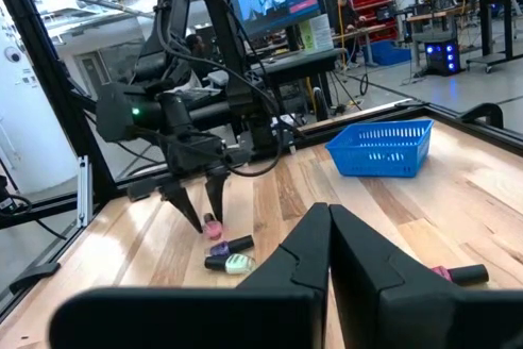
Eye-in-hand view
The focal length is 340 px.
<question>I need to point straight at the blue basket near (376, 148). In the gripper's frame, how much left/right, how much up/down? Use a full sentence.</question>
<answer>To center the blue basket near (376, 148) on the tool axis, the gripper moves 109 millimetres to the right and 113 millimetres down.</answer>
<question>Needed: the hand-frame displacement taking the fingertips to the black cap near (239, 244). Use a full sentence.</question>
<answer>My fingers reach the black cap near (239, 244) once I move 85 millimetres to the left, 202 millimetres down and 278 millimetres forward.</answer>
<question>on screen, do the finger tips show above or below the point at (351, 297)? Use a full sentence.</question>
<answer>In the 2D image, the finger tips are above the point at (351, 297).</answer>
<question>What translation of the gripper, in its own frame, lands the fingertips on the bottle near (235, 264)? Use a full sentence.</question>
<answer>Measured from the fingertips in the end effector's frame, the bottle near (235, 264) lies 83 millimetres to the left, 201 millimetres down and 235 millimetres forward.</answer>
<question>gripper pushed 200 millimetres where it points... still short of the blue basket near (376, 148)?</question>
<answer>Yes</answer>
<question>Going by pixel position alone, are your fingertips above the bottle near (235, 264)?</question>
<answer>Yes.</answer>
